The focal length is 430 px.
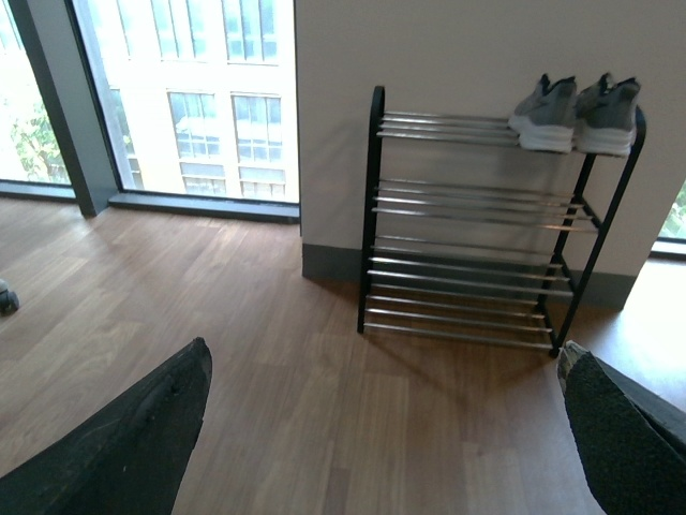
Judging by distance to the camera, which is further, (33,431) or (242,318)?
(242,318)

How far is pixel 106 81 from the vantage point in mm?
1551

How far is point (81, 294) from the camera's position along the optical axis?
44.93 inches

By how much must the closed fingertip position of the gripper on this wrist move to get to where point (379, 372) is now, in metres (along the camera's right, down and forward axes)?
(0.068, 0.207, 0.788)

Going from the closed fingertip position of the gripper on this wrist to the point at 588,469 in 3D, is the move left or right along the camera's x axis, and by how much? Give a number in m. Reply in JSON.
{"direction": "right", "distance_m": 0.042}

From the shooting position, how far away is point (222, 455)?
0.73 metres

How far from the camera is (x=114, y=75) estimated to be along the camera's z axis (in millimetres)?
1580

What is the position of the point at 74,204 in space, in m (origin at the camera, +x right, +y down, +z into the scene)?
(-1.047, -0.228, 1.656)

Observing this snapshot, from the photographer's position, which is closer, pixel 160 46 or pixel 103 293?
pixel 103 293

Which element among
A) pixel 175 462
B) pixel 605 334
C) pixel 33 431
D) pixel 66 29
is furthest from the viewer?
pixel 66 29

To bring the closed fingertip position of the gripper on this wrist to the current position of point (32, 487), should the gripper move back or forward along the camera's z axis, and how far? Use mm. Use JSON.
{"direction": "back", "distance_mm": 44}

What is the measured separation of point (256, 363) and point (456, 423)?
0.42 m

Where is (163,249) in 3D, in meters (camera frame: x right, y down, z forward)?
(-0.561, -0.042, 1.333)

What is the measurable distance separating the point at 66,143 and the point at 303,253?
982 millimetres

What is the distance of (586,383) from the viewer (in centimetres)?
8.7

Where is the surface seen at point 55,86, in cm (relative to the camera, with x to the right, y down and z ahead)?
(-93.6, -57.3, 137.8)

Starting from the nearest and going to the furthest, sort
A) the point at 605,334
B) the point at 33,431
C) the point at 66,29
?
the point at 33,431, the point at 605,334, the point at 66,29

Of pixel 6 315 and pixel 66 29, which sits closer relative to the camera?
pixel 6 315

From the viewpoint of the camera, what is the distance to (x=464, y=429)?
78.0 centimetres

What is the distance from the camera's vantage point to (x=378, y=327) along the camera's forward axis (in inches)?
39.40

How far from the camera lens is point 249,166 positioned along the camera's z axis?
1.71m

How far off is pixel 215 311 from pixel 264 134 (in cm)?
84.2

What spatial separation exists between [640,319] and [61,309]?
1.44 m

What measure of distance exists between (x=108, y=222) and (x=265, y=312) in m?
0.82

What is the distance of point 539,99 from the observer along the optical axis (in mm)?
716

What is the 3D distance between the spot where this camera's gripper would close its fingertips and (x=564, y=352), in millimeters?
42

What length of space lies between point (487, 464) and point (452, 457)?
5.8 centimetres
